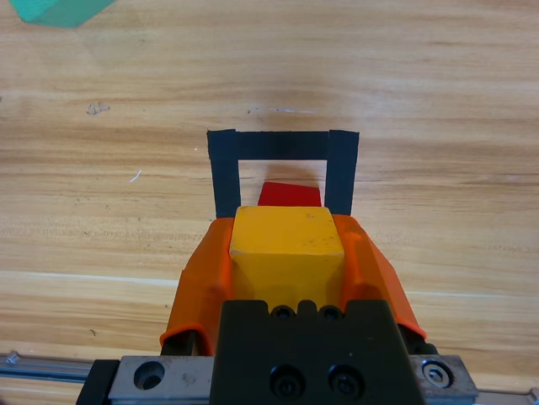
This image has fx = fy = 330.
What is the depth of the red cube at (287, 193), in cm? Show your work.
Actual span ≈ 4.1 cm
Endpoints: (261, 193), (320, 195)
Span in the image = sqrt((320 - 261)^2 + (195 - 193)^2) = 59 px
Distance = focal length * actual span / span in the image = 330 * 4.1 / 59 = 22.9 cm
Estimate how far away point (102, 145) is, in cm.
23.8
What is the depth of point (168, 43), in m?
0.20
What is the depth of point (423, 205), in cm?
23.5
